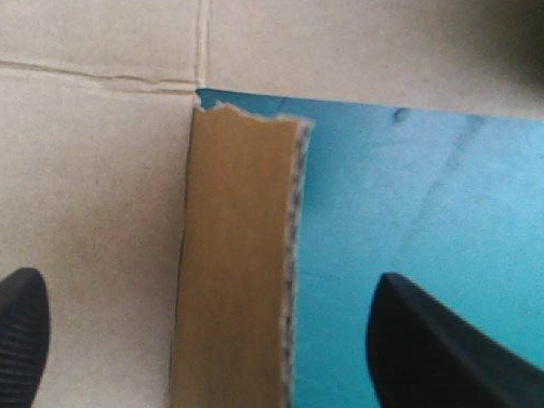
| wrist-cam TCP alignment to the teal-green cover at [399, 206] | Right by 0.056 m and up by 0.007 m. |
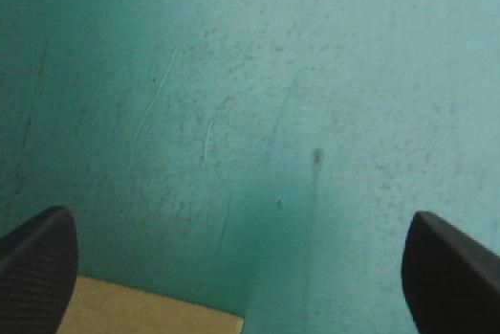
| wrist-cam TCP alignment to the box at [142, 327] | Left by 0.059 m and down by 0.149 m. |
